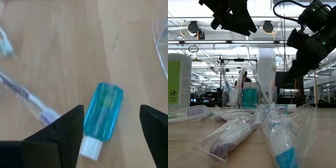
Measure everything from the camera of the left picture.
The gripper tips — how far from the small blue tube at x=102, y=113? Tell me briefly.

Close to 69 mm.

